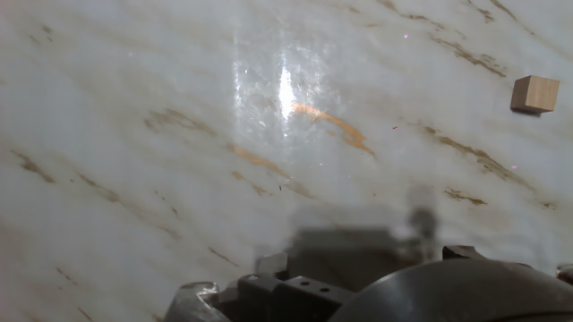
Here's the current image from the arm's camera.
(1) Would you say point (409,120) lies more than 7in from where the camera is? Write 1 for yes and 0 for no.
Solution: 1
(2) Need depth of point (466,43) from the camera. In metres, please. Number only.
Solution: 0.42
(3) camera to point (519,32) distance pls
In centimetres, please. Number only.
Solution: 42
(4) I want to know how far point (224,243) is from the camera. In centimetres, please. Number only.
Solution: 43
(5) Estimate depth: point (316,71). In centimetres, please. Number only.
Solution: 43
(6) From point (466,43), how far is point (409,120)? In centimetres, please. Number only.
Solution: 10
